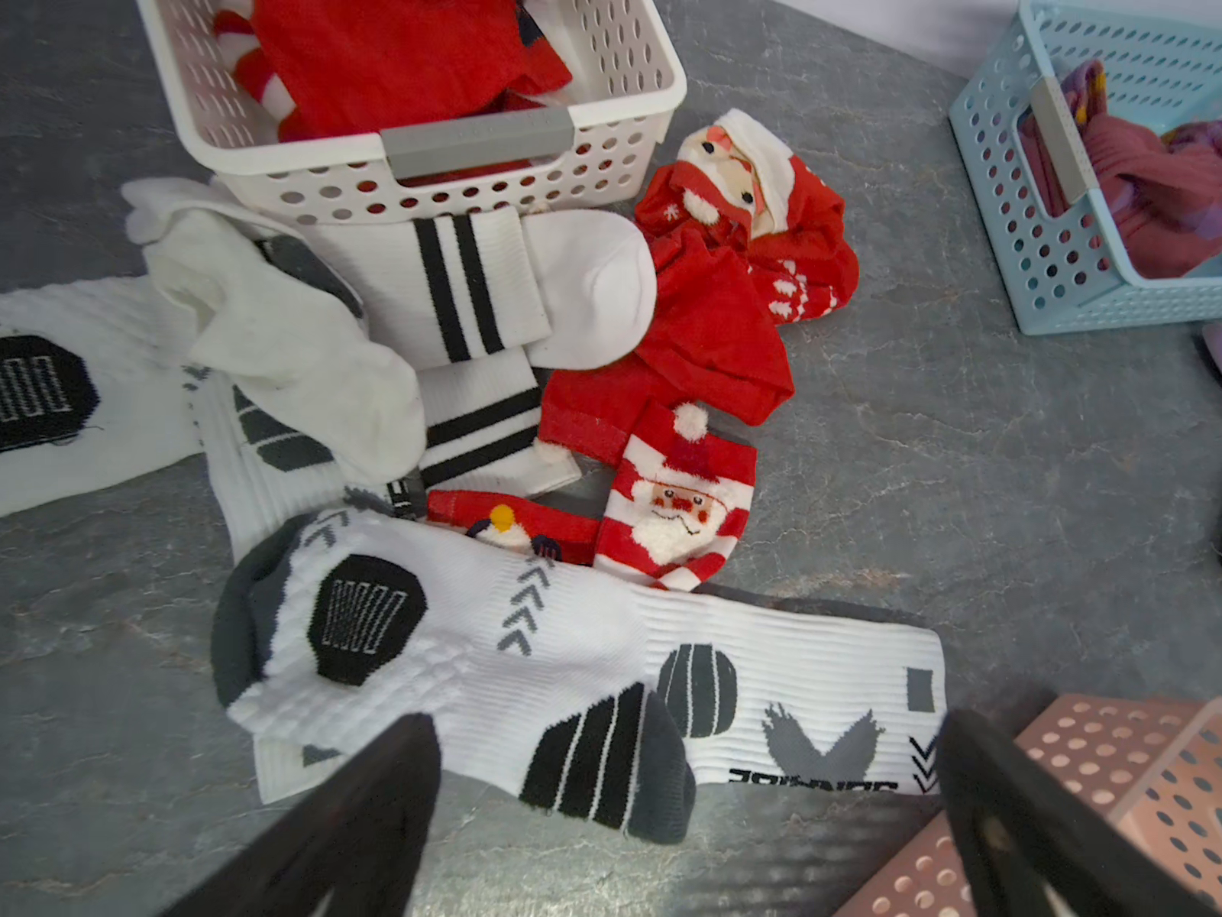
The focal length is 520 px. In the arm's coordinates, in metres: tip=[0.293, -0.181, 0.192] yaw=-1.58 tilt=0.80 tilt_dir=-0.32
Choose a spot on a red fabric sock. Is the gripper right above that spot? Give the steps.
Red fabric sock: at (503, 520)
Spot straight below the gripper: (582, 669)
Error right in the image ≈ -0.037 m
Error up in the image ≈ 0.062 m
Image right, in the arm's axes = (cos(yaw), sin(yaw)) = (cos(-1.58), sin(-1.58)) = (-0.009, -1.000)
Image up, in the arm's axes = (-sin(yaw), cos(yaw)) = (1.000, -0.009)
Move = error right · image right + error up · image up = -0.037 · (-0.009, -1.000) + 0.062 · (1.000, -0.009) = (0.062, 0.036) m
Target = tip + move = (0.293, -0.181) + (0.062, 0.036) = (0.355, -0.145) m
Distance to move = √(0.062² + 0.036²) = 0.072 m
Lined up (within 0.02 m)? 0.072 ≥ 0.02, so no
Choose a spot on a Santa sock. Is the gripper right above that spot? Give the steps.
Santa sock: at (677, 513)
Spot straight below the gripper: (582, 669)
Error right in the image ≈ 0.049 m
Error up in the image ≈ 0.068 m
Image right, in the arm's axes = (cos(yaw), sin(yaw)) = (cos(-1.58), sin(-1.58)) = (-0.009, -1.000)
Image up, in the arm's axes = (-sin(yaw), cos(yaw)) = (1.000, -0.009)
Move = error right · image right + error up · image up = 0.049 · (-0.009, -1.000) + 0.068 · (1.000, -0.009) = (0.068, -0.050) m
Target = tip + move = (0.293, -0.181) + (0.068, -0.050) = (0.361, -0.231) m
Distance to move = √(0.068² + (-0.050)²) = 0.084 m
Lined up (within 0.02 m)? 0.084 ≥ 0.02, so no
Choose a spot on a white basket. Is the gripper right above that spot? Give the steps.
White basket: at (589, 138)
Spot straight below the gripper: (582, 669)
Error right in the image ≈ -0.009 m
Error up in the image ≈ 0.234 m
Image right, in the arm's axes = (cos(yaw), sin(yaw)) = (cos(-1.58), sin(-1.58)) = (-0.009, -1.000)
Image up, in the arm's axes = (-sin(yaw), cos(yaw)) = (1.000, -0.009)
Move = error right · image right + error up · image up = -0.009 · (-0.009, -1.000) + 0.234 · (1.000, -0.009) = (0.234, 0.007) m
Target = tip + move = (0.293, -0.181) + (0.234, 0.007) = (0.527, -0.174) m
Distance to move = √(0.234² + 0.007²) = 0.234 m
Lined up (within 0.02 m)? 0.234 ≥ 0.02, so no
